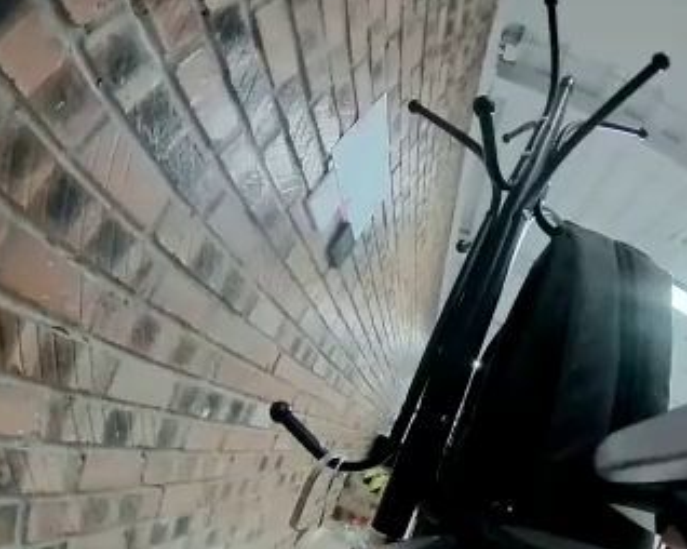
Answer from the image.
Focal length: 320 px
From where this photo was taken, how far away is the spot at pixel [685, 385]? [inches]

Roughly 85.2 in

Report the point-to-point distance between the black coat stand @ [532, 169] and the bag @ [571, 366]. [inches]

Roughly 11.4 in

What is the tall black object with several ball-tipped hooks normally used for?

Hanging coats and bags

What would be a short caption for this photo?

Black coat stand beside a brick wall

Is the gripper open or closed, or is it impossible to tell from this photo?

Impossible to tell

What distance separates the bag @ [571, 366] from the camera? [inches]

Roughly 5.7 in

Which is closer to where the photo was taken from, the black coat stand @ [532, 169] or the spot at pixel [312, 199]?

The black coat stand @ [532, 169]

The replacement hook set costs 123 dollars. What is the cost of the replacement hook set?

123 dollars

